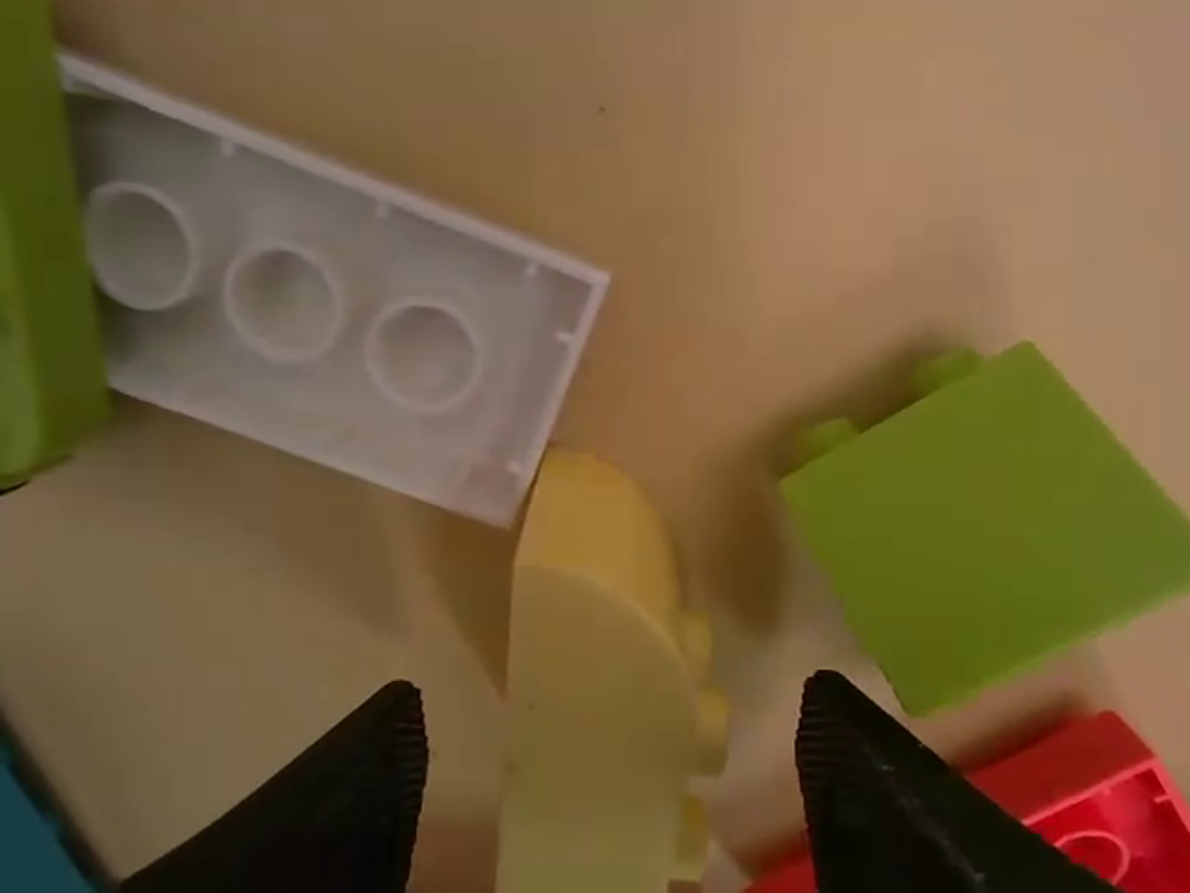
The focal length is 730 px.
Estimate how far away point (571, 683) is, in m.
0.073
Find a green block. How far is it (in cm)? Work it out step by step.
Position in the image: (1004, 529)
Edges: (838, 597), (1116, 439)
Size in the image = √((1116 - 838)² + (597 - 439)²) = 320 px
Real size ≈ 3.3 cm
Distance from the camera = focal length · real size / size in the image = 730 · 3.3 / 320 = 7.5 cm
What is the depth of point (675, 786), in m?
0.077
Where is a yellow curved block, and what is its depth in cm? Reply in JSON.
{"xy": [597, 743], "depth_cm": 7.5}
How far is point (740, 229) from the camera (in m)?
0.087
